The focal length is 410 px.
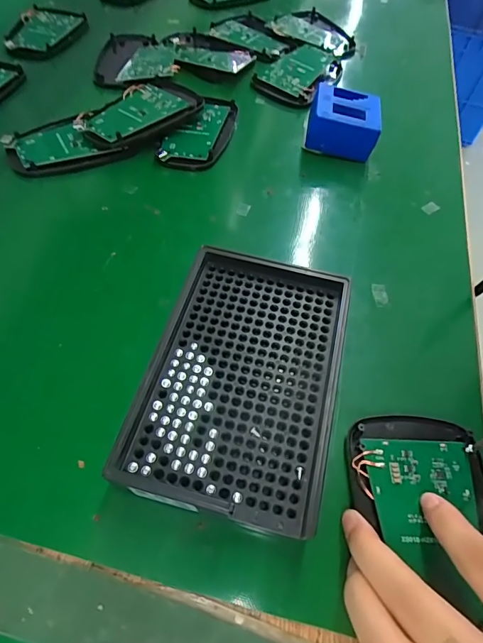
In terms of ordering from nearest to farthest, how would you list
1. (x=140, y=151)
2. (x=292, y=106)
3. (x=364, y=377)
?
1. (x=364, y=377)
2. (x=140, y=151)
3. (x=292, y=106)

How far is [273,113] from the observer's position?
369 mm

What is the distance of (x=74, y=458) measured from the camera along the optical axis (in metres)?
0.194

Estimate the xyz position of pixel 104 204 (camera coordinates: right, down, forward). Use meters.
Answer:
(-0.097, -0.083, 0.288)

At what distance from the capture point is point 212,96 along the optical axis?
36.2 centimetres

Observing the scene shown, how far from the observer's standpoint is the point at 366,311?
0.249 meters

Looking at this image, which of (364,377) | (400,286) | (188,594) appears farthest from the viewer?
(400,286)

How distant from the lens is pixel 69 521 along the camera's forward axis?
0.178 m

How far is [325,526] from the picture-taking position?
0.598 feet

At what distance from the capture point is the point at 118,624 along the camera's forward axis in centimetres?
16.0

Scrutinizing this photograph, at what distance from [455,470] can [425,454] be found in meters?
0.015

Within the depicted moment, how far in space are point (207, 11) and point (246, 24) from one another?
0.211 feet

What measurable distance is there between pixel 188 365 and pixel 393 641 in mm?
136

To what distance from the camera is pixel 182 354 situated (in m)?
0.211

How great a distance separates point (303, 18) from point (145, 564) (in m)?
0.538

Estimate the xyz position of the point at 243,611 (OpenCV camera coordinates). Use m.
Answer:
(0.001, 0.118, 0.166)

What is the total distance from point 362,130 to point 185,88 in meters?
0.157

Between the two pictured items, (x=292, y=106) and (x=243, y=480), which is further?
(x=292, y=106)

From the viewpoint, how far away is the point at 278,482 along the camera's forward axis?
0.179 metres

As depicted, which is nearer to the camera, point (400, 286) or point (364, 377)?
point (364, 377)

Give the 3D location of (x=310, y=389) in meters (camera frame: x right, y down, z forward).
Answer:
(0.034, 0.034, 0.204)

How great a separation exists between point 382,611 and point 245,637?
0.182ft
